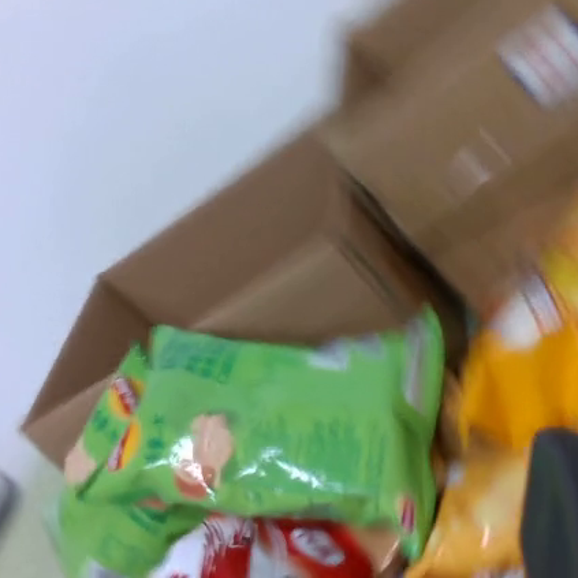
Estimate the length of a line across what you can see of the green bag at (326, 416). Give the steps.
Physical size ~ 16.8 cm
Opposite edges: (147, 384), (431, 435)
Size in pixels = sqrt((431 - 147)**2 + (435 - 384)**2) = 289 px
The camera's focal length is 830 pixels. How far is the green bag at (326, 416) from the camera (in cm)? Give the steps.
Depth = focal length * physical size / size in pixels = 830 * 16.8 / 289 = 48.2 cm
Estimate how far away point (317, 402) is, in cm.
44.4
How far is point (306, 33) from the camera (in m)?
0.655
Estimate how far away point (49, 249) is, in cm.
79.7
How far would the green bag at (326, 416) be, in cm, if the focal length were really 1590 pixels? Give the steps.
Depth = focal length * physical size / size in pixels = 1590 * 16.8 / 289 = 92.4 cm
